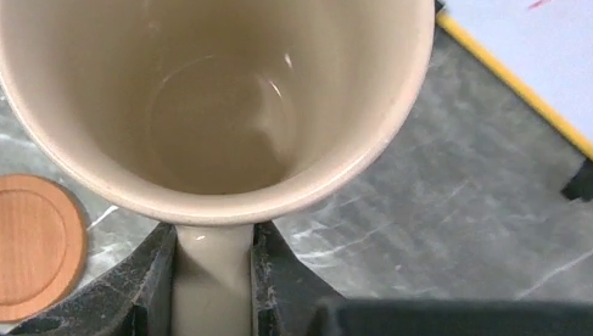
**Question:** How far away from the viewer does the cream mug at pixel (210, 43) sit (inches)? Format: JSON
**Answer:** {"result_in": 7.2}

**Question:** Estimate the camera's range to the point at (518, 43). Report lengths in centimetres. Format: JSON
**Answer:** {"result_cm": 34.7}

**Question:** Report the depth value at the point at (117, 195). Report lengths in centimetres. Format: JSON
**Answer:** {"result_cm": 10.0}

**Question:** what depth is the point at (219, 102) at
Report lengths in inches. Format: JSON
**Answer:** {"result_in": 7.3}

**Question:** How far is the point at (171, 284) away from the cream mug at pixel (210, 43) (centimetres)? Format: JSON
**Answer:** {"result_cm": 9.5}

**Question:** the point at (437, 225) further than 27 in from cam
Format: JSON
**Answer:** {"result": false}

